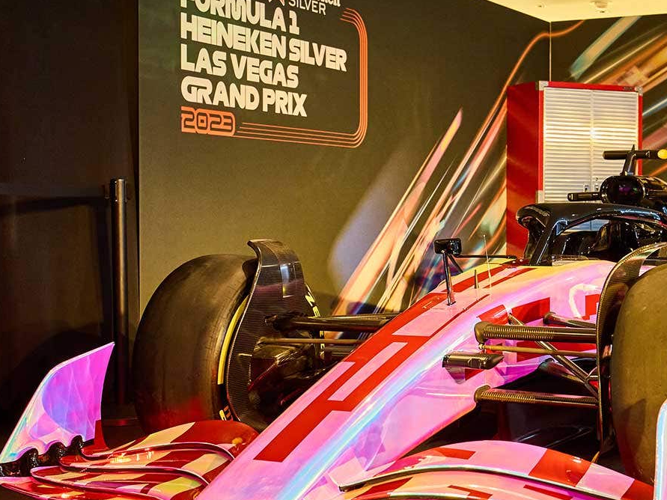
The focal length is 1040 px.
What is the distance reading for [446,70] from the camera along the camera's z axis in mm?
8643

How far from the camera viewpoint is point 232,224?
6433mm

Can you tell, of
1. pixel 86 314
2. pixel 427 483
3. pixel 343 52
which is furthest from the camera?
pixel 343 52

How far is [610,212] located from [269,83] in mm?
3089

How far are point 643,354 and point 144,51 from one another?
390cm

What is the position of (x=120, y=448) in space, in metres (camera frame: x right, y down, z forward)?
(-0.58, 0.55, 2.96)

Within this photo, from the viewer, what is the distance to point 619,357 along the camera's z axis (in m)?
2.64

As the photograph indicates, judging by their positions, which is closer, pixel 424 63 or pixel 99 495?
pixel 99 495

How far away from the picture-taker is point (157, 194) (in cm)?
595

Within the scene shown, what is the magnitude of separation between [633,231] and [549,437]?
1.37 meters

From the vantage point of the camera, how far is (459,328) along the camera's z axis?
9.81 feet

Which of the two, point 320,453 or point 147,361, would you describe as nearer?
point 320,453

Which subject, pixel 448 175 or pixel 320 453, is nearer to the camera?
pixel 320 453

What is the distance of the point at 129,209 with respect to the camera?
19.0 feet

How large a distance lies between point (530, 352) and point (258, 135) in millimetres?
3891

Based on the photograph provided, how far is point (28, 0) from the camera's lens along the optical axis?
5.33 m

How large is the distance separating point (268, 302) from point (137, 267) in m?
2.37

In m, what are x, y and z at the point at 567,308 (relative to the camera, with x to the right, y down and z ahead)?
(0.81, 0.20, 3.52)

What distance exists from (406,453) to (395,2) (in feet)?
18.5

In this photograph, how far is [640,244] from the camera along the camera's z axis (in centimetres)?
456

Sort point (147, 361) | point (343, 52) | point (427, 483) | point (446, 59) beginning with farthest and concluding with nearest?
1. point (446, 59)
2. point (343, 52)
3. point (147, 361)
4. point (427, 483)

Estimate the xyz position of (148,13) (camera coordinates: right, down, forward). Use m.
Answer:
(-0.99, -1.28, 5.82)

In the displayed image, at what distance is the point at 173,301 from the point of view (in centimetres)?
360
